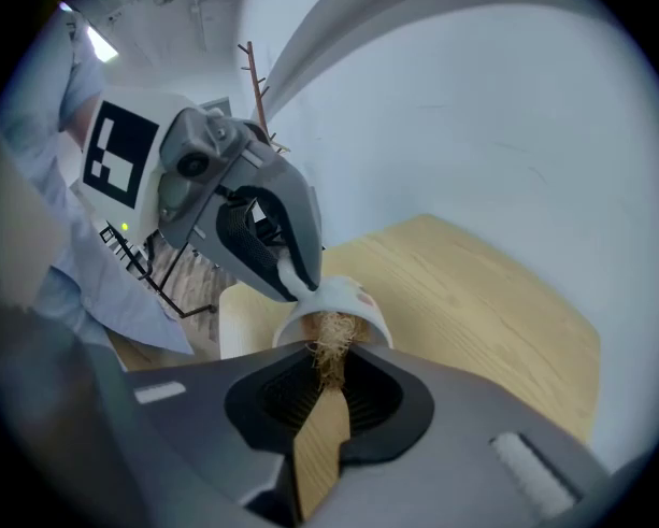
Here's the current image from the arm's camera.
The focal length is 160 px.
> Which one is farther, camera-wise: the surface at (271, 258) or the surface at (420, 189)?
the surface at (420, 189)
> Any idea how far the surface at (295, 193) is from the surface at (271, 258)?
6.7 cm
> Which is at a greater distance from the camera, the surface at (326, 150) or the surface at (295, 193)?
the surface at (326, 150)
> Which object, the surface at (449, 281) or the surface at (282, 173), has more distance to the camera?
the surface at (449, 281)
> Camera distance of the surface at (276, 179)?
9.5 cm
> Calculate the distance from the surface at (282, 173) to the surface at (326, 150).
91.7 cm
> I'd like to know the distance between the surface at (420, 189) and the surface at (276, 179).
50.9 cm
